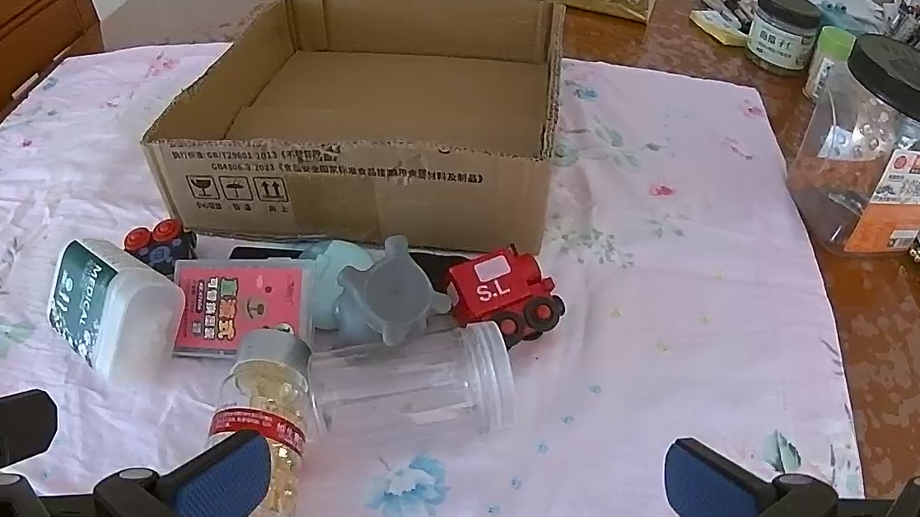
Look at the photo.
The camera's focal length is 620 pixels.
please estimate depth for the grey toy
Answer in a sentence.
The depth is 27.2 cm.
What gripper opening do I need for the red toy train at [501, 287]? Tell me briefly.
The red toy train at [501, 287]: about 5.6 cm.
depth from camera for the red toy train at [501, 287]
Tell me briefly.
Depth: 31.5 cm.
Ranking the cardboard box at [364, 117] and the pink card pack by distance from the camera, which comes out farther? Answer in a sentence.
It would be the cardboard box.
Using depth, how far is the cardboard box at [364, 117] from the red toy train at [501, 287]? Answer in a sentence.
They're about 21.6 cm apart.
